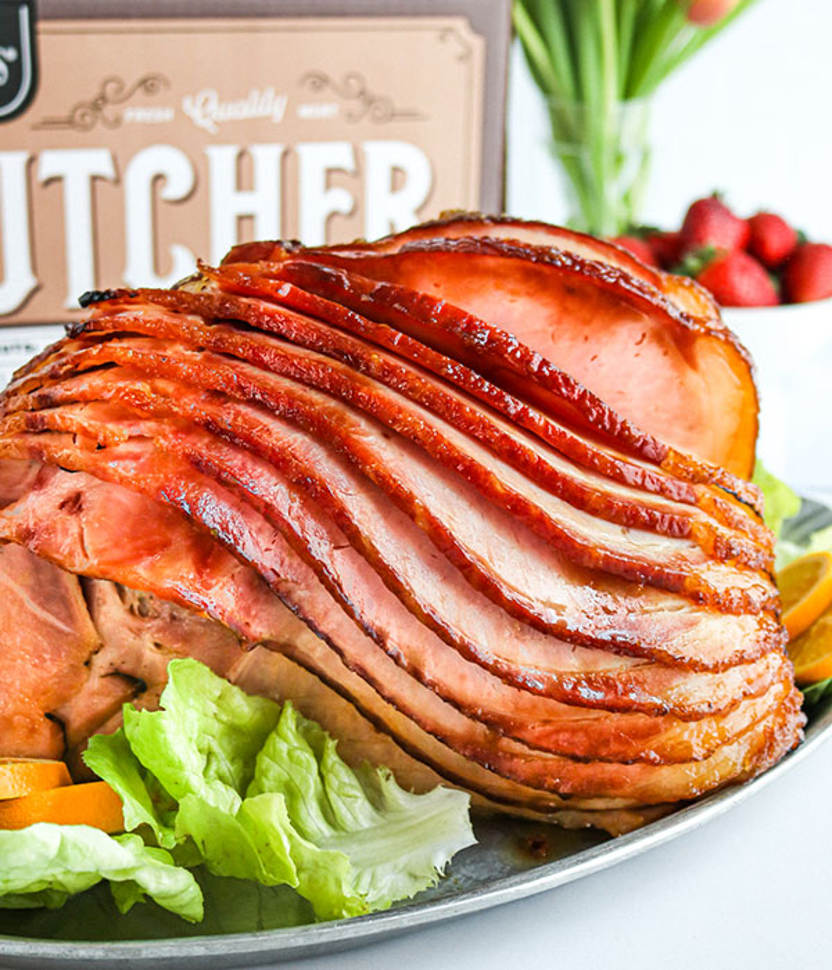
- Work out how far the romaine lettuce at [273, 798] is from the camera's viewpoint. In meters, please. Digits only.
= 0.514
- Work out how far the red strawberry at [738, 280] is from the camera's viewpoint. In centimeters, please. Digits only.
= 84.5
